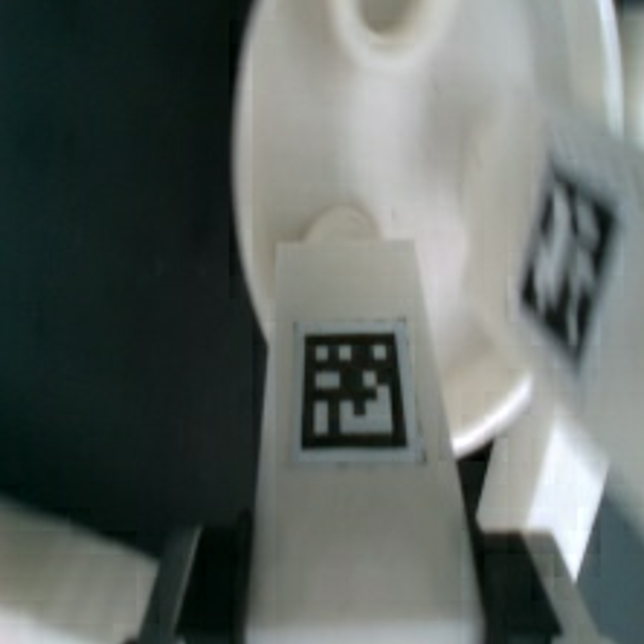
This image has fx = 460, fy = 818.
Where along the depth axis is the spot at x=613, y=79, counting from the camera, in centimeters? I'd estimate 12.5 centimetres.
How far from the spot at x=607, y=375 is the spot at x=100, y=497, in centimeters? Best guess: 17.1 centimetres.
How far is the spot at x=100, y=497 from where the picture was taken, in centimeters? It's about 17.9 centimetres away.
From this vantage point, how far off is the spot at x=213, y=366, in centimeters? It's 16.7 centimetres away.
I'd like the distance from the camera to the spot at x=607, y=375. In centimeters, please. About 8.2 centimetres.
In terms of depth, which comes first from the camera: the spot at x=404, y=224 or the spot at x=105, y=552? The nearer one is the spot at x=404, y=224.
From where this photo was taken, how far away is the spot at x=433, y=152, in centimeters? Maybe 14.2 centimetres.
